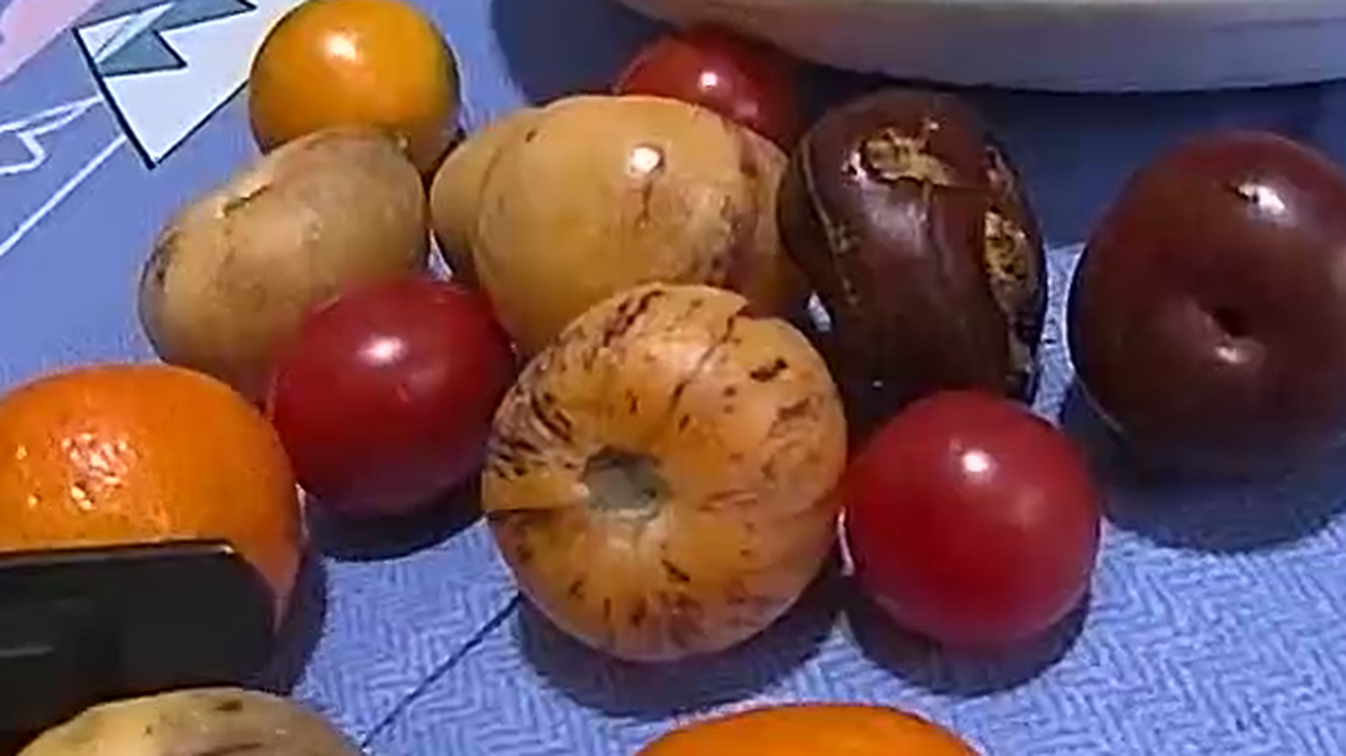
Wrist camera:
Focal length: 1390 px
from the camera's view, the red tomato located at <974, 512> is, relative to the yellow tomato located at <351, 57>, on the right.
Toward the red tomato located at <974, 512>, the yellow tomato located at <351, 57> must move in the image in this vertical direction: down.
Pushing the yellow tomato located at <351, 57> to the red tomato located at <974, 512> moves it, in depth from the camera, closer
